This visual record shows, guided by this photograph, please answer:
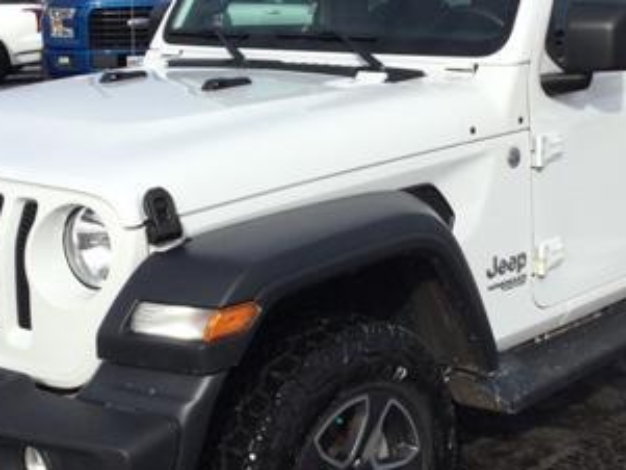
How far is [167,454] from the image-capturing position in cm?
239

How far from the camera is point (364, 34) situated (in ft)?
12.3

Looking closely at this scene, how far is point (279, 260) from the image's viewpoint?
2.55 m

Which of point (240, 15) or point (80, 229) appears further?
point (240, 15)

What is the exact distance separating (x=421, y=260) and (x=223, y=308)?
75cm

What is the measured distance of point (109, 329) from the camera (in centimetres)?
250

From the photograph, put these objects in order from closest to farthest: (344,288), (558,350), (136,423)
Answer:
(136,423), (344,288), (558,350)

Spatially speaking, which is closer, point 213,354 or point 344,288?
point 213,354

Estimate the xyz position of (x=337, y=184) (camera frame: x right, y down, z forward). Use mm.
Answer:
(64, -130, 2930)

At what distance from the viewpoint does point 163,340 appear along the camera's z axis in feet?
8.05

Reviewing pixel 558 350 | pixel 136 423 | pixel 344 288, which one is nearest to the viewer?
pixel 136 423

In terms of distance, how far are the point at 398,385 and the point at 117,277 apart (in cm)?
78

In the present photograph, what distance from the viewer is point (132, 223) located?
2.53m

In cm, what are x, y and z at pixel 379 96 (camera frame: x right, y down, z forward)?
(19, -39, 322)

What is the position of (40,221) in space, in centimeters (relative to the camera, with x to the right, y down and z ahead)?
(-62, -3, 261)

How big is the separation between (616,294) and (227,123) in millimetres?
1694

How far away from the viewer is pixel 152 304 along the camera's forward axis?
2491 millimetres

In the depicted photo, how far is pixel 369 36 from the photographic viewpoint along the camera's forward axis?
12.2ft

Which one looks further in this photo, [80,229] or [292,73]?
[292,73]

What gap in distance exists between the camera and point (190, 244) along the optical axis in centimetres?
260

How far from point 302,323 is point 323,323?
50 mm

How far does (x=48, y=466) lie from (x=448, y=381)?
128cm

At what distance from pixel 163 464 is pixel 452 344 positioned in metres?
1.09
